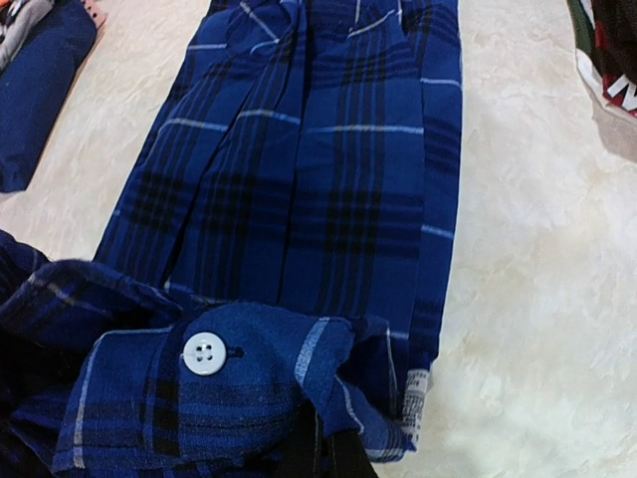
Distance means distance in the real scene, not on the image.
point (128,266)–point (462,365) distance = 239mm
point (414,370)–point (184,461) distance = 147mm
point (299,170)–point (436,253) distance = 104mm
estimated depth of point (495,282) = 205mm
